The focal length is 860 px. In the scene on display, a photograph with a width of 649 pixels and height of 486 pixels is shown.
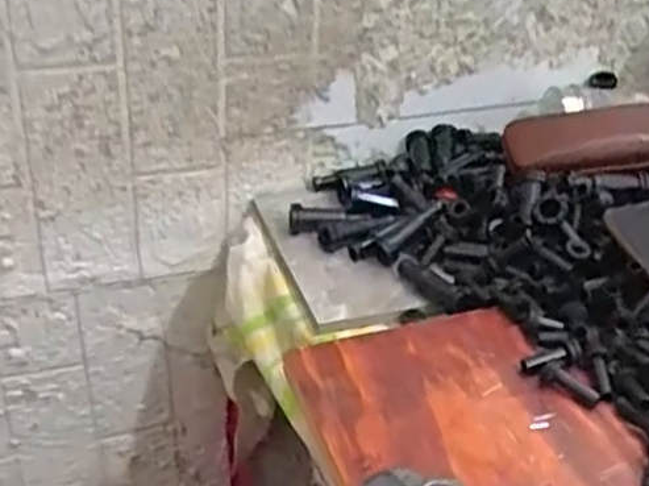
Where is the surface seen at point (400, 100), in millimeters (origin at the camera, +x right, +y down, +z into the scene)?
(69, -129, 772)

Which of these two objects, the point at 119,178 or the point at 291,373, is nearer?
the point at 291,373

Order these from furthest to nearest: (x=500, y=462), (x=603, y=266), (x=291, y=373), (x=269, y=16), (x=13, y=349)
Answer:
(x=13, y=349) → (x=269, y=16) → (x=603, y=266) → (x=291, y=373) → (x=500, y=462)

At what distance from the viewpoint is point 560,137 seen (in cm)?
71.4

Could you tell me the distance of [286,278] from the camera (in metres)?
0.68

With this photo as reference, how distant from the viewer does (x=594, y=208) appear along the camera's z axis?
653 millimetres

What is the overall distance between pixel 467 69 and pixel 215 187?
0.26m

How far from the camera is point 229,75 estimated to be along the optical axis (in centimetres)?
71.0

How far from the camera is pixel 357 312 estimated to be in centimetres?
63.5

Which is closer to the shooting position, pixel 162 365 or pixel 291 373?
pixel 291 373

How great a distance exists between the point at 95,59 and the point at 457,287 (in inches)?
12.83

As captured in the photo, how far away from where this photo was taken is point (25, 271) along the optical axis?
0.74 meters

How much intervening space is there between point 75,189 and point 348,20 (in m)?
0.27

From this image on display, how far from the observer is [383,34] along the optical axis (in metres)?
0.74

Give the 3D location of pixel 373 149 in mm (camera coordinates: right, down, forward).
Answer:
(46, -87, 799)

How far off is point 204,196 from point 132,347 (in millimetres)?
174

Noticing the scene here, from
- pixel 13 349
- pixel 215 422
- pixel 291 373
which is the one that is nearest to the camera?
pixel 291 373

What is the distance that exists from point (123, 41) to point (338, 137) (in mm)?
209

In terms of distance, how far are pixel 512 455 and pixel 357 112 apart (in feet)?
1.21

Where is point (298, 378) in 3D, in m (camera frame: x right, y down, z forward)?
(-0.017, 0.087, 0.547)

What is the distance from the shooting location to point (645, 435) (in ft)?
1.64

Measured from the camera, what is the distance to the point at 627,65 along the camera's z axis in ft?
2.74
